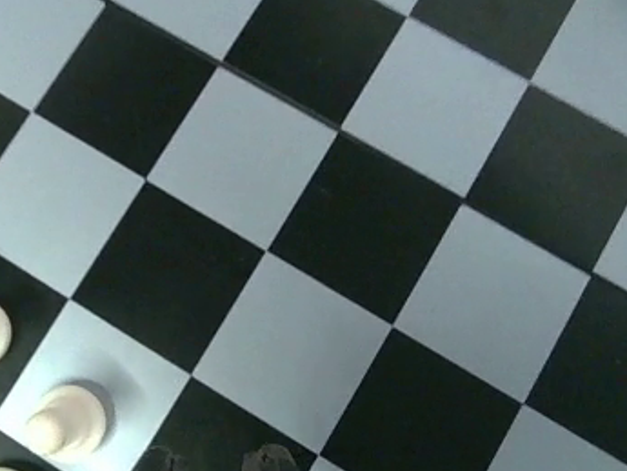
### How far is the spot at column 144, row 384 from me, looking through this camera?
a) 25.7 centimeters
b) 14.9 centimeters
b) 14.9 centimeters

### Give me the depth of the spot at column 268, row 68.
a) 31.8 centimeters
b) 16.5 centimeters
b) 16.5 centimeters

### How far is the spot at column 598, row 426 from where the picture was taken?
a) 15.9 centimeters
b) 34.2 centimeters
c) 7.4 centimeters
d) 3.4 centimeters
a) 15.9 centimeters

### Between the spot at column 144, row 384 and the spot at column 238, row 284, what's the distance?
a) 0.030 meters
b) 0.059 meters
a) 0.030 meters

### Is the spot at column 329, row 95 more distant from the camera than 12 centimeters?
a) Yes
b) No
a) Yes

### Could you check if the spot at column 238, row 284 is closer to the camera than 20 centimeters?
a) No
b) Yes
b) Yes

